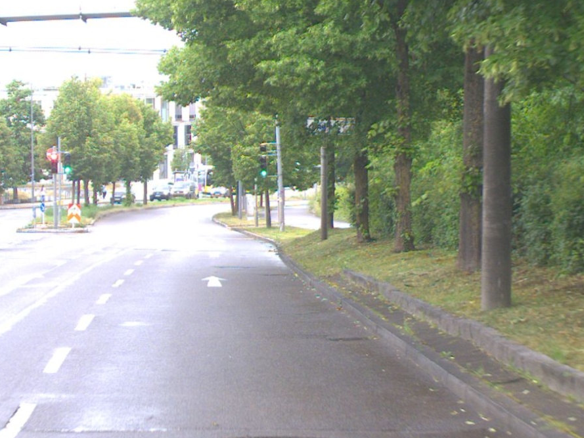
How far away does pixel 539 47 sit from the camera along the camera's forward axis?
17.0 meters

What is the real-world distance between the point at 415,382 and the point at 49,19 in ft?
174

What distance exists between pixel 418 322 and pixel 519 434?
9.91m

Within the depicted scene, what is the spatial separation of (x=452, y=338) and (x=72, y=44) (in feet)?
151

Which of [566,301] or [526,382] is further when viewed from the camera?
[566,301]

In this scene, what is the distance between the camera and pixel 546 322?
64.6 feet

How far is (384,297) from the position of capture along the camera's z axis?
29628mm

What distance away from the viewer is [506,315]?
21321 millimetres

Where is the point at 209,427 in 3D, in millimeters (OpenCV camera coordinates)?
(-548, 1371, 14903)

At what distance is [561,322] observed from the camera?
1970 cm

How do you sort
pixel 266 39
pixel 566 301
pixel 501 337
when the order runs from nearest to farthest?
pixel 501 337 → pixel 566 301 → pixel 266 39

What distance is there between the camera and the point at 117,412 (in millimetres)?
15929

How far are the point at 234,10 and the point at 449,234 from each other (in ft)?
18.5

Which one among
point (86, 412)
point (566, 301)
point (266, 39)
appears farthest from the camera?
point (266, 39)

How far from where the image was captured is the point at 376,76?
45294 mm

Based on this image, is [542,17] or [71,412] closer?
[71,412]

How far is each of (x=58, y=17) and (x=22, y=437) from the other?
56.6 m

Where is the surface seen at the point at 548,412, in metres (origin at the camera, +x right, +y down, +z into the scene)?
(1.65, 1.24, 14.51)

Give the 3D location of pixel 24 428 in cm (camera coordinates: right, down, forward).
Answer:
(-176, 137, 1478)

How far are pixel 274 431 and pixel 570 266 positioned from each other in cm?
1317

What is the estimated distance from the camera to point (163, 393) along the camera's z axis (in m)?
17.4

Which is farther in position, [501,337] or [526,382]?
[501,337]

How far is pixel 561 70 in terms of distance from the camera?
17.5 meters
